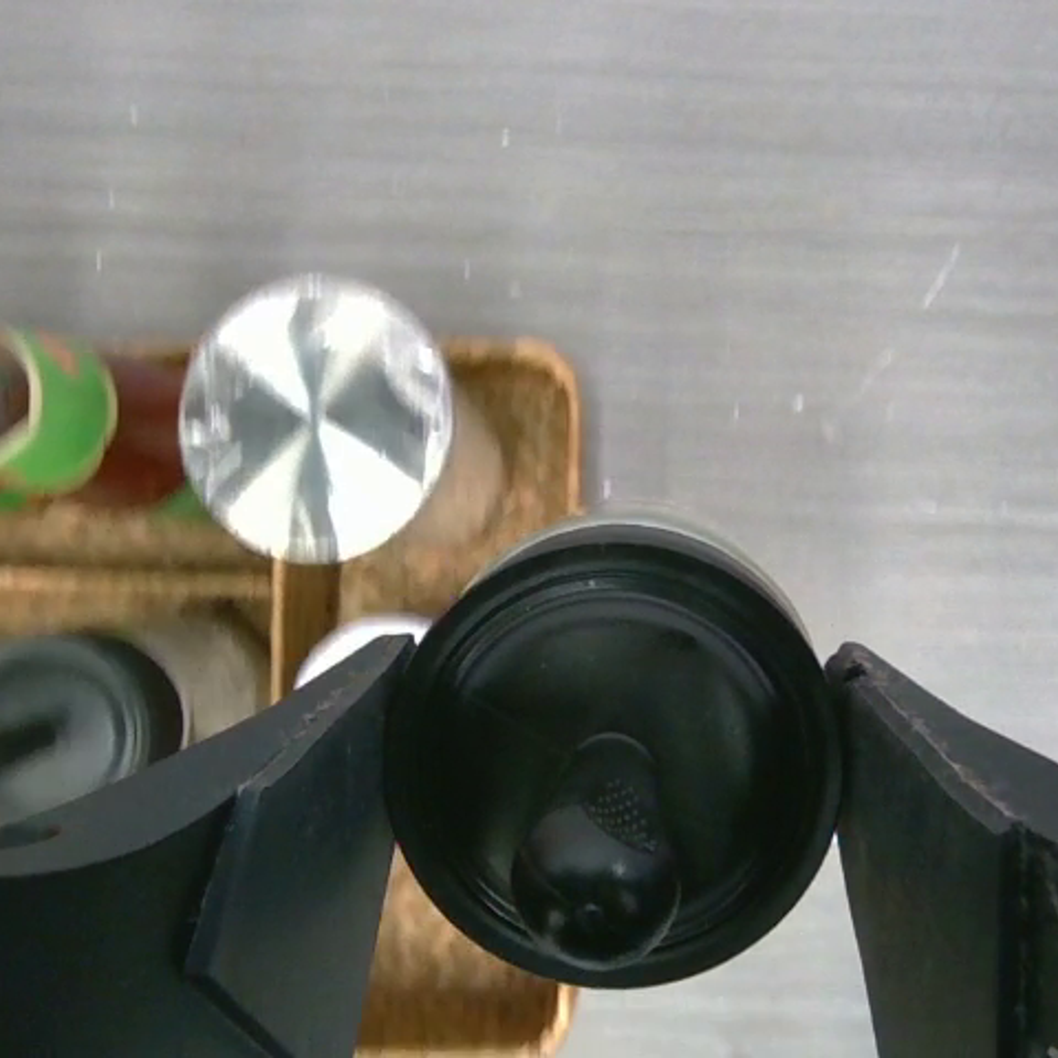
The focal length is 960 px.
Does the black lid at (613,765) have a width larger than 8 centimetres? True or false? false
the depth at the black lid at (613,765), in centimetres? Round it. Its depth is about 11 centimetres.
